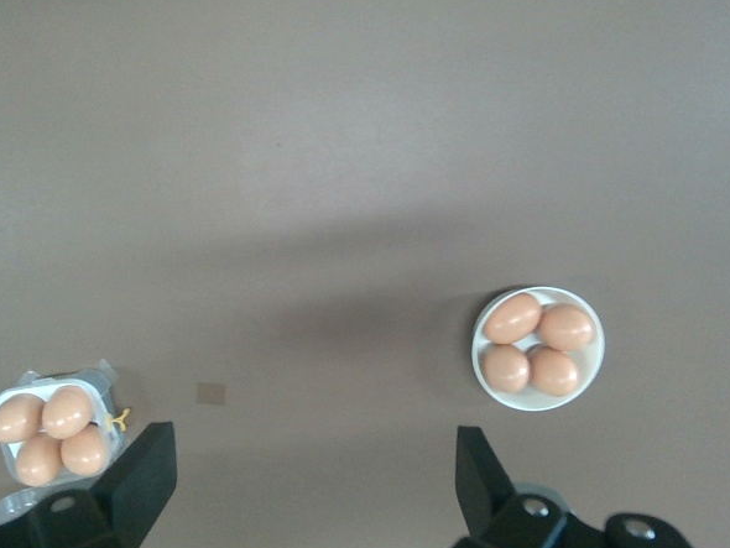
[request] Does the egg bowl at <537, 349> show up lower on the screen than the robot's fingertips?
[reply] No.
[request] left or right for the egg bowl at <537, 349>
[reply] Confirmed: right.
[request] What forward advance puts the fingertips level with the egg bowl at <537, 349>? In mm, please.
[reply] About 292 millimeters along the axis.
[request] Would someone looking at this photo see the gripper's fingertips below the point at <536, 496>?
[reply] No.
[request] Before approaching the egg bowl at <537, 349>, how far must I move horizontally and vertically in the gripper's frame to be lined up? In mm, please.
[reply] The gripper should go 193 millimeters right and 60 millimeters down.
